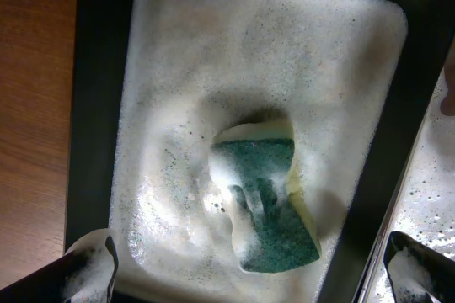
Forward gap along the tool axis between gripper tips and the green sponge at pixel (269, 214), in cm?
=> Around 6.1cm to go.
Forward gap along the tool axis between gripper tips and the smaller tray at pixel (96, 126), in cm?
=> Around 10.9cm to go.
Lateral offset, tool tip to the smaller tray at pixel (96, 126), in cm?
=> Something like 10.9cm to the left.
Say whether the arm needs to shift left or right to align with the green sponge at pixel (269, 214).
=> I'm going with right.
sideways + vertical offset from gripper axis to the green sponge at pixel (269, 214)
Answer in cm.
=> You'd move 1.1cm to the right and 3.4cm down.
